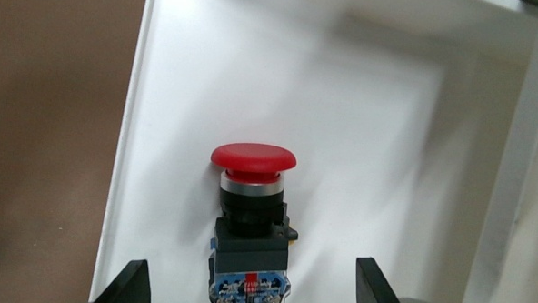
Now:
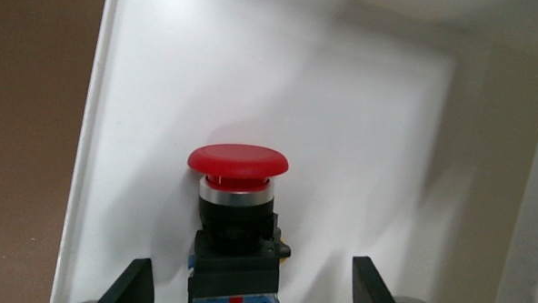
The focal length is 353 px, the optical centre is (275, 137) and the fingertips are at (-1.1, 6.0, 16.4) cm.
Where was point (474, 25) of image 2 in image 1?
[461, 37]
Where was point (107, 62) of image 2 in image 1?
[141, 73]
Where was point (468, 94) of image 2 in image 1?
[456, 98]
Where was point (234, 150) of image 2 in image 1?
[249, 148]
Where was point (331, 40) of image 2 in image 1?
[329, 51]
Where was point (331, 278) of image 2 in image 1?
[333, 256]
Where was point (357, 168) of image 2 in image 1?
[356, 164]
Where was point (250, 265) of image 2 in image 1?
[263, 247]
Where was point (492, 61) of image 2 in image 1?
[478, 68]
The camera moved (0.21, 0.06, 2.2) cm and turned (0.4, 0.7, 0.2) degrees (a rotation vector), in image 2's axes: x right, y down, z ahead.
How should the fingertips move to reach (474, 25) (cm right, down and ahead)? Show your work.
In image 1: (461, 37)
Lens distortion: small
With the camera's turn undone = (461, 37) rotated by (-0.4, -0.7, -0.2) degrees = (455, 40)
Shift in x = 455 - 474 = -19 px
Pixels from centre = 455 - 275 = 180 px
Depth = (focal length * move right - pixels from centre * move ahead) / shift = (353 * 0.21 - 180 * 2.2) / (-19) = (74.13 - 396) / (-19) = -321.87 / (-19) = 16.9 cm
Right of the camera: about 9.7 cm
Down from the camera: about -5.4 cm
Offset = (right, down, depth) - fingertips = (9.7, -5.4, 16.9) - (-1.1, 6.0, 16.4) = (10.8, -11.4, 0.5) cm
Between the fingers? no
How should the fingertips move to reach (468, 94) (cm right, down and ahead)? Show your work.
In image 1: (456, 98)
Lens distortion: small
With the camera's turn undone = (456, 98) rotated by (-0.4, -0.7, -0.2) degrees = (450, 100)
Shift in x = 450 - 468 = -18 px
Pixels from centre = 450 - 275 = 175 px
Depth = (focal length * move right - pixels from centre * move ahead) / shift = (353 * 0.21 - 175 * 2.2) / (-18) = (74.13 - 385) / (-18) = -310.87 / (-18) = 17.3 cm
Right of the camera = (x - centre x) * depth / focal length = (468 - 275) * 17.3 / 353 = 9.5 cm
Down from the camera = (y - centre y) * depth / focal length = (94 - 137) * 17.3 / 353 = -2.1 cm
Offset = (right, down, depth) - fingertips = (9.5, -2.1, 17.3) - (-1.1, 6.0, 16.4) = (10.6, -8.1, 0.9) cm
Between the fingers? no
